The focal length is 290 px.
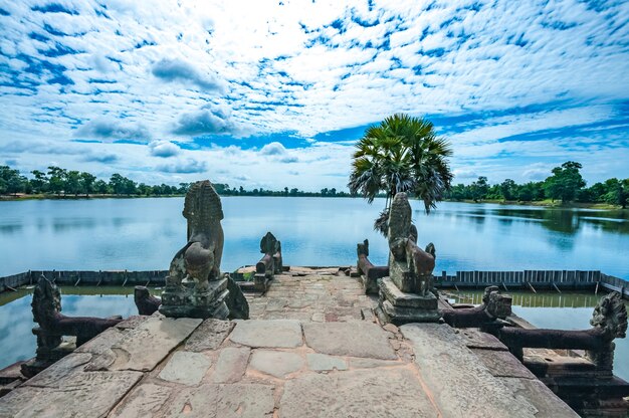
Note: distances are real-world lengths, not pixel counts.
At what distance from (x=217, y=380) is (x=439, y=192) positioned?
25.0 feet

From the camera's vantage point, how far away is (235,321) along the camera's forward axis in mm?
3404

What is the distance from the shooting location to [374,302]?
7.04 metres

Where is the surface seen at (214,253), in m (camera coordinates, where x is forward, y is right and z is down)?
(3.97, -1.35, 0.61)

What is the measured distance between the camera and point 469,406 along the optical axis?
6.45 ft

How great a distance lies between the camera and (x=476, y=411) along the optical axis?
1.92 meters

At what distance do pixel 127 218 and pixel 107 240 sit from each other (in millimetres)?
27818

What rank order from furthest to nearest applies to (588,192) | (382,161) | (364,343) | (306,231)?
(588,192) → (306,231) → (382,161) → (364,343)

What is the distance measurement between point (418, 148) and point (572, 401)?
6267mm

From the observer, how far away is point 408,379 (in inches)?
90.5

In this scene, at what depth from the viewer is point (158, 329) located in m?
3.07

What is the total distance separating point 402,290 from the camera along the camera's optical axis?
3674 mm

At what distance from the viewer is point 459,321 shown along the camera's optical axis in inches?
173

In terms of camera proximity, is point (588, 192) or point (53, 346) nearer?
point (53, 346)

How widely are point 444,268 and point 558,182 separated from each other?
71226mm

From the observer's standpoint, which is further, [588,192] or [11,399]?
[588,192]

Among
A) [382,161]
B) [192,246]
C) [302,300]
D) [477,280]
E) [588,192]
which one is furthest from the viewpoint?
[588,192]

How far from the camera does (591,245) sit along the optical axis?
28.0m

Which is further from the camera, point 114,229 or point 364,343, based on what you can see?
point 114,229

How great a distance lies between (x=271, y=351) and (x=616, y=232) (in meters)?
48.3

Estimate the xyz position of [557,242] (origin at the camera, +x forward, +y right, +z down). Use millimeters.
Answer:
(29656, 24519, 3401)

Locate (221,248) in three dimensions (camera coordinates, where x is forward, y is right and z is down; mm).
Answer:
(4184, -1325, 566)

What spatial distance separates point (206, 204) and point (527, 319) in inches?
535
